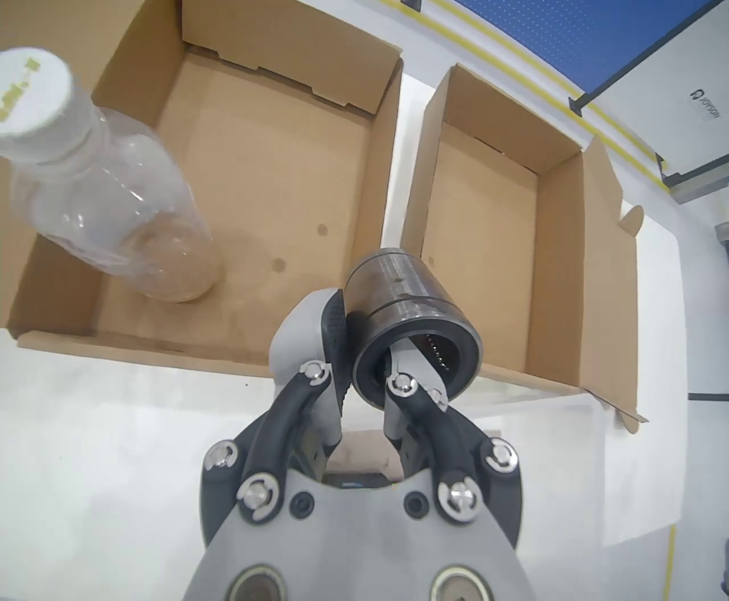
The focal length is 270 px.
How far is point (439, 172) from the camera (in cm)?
33.4
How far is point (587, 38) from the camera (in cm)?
147.8
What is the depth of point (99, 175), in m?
0.09
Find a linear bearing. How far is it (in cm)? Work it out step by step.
Pixel: (407, 296)
Endpoints: (347, 333), (466, 317)
Span in the image = √((466 − 347)² + (333 − 317)²) = 120 px
Actual span ≈ 5.1 cm
Distance from the camera = focal length × actual span / span in the image = 270 × 5.1 / 120 = 11.5 cm
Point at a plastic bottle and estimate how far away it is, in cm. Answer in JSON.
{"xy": [113, 209], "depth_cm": 9.8}
